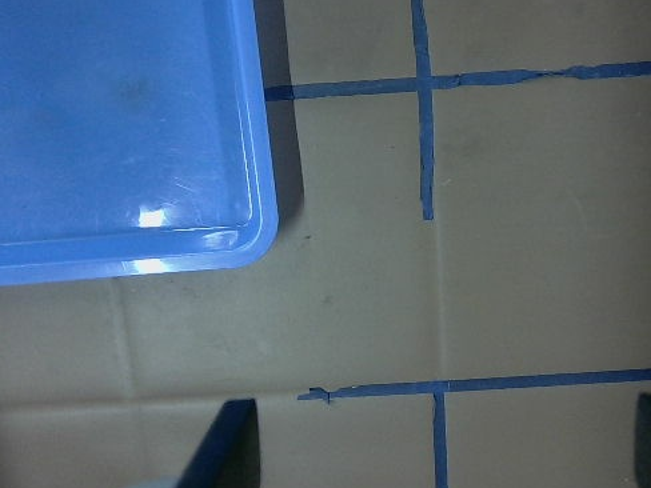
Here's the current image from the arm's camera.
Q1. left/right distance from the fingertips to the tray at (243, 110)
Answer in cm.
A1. 12.2 cm left

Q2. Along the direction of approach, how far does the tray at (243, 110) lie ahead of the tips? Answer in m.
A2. approx. 0.286 m

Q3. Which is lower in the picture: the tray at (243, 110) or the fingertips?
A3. the fingertips

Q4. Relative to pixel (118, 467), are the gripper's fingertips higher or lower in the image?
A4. higher

